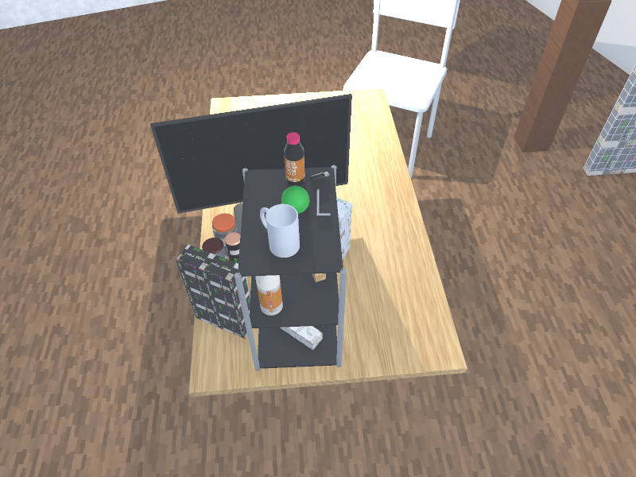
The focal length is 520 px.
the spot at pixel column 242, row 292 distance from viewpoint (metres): 1.2
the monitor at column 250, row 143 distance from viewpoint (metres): 1.6
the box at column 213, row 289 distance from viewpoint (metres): 1.4
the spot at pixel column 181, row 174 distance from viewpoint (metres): 1.6
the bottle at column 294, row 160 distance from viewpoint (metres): 1.2
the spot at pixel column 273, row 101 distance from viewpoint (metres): 2.3
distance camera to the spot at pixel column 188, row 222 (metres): 2.6
